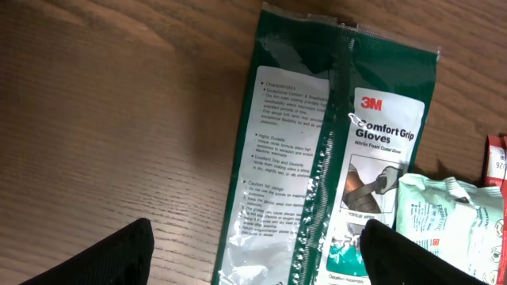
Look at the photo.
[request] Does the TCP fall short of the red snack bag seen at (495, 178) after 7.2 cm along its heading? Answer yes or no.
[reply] Yes.
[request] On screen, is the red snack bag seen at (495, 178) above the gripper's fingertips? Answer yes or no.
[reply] Yes.
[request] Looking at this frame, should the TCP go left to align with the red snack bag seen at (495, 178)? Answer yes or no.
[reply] No.
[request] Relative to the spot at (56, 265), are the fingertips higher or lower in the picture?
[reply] Higher.
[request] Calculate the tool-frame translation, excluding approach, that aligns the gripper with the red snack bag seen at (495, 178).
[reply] Right: 19.2 cm and down: 4.2 cm.
